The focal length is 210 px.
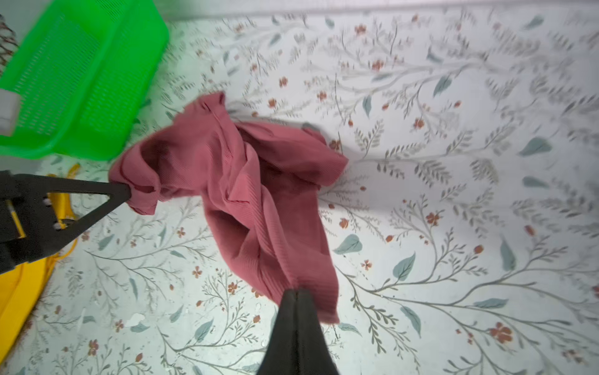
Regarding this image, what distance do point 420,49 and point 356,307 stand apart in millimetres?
335

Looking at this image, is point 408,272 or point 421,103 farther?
point 421,103

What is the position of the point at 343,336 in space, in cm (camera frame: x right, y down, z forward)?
(4.9, 15.4, 22.2)

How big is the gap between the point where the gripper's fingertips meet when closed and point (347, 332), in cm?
17.1

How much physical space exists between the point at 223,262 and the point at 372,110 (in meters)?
0.282

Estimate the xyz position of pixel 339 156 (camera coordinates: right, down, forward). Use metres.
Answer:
(0.053, -0.031, 0.266)

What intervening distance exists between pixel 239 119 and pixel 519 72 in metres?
0.383

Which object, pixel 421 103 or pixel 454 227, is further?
pixel 421 103

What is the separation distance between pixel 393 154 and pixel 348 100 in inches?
3.92

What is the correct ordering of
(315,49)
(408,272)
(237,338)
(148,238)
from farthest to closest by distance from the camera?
(315,49) > (148,238) > (237,338) > (408,272)

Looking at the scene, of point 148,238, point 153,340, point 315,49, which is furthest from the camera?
point 315,49

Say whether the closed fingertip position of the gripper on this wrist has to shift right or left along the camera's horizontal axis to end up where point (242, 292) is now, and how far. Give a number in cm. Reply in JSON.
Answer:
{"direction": "left", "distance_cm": 6.8}

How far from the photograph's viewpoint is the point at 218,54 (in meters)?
0.411

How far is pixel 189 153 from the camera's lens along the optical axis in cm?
28.2

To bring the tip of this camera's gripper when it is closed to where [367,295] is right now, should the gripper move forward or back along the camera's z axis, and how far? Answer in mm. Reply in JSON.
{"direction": "forward", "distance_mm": 134}

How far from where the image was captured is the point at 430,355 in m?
0.200

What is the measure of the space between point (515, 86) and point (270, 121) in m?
0.318

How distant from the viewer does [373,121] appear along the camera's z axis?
0.942 feet

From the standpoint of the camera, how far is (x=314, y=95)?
324mm

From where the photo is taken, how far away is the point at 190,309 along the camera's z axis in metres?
0.273

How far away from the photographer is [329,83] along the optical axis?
324mm

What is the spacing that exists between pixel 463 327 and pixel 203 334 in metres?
0.286

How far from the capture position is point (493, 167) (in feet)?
0.769

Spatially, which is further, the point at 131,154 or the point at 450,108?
the point at 450,108

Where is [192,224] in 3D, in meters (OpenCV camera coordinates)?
(-0.157, 0.059, 0.310)

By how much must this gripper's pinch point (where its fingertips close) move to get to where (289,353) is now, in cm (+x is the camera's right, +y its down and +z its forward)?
(-0.1, -0.4, -3.4)

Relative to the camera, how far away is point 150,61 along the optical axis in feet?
1.378
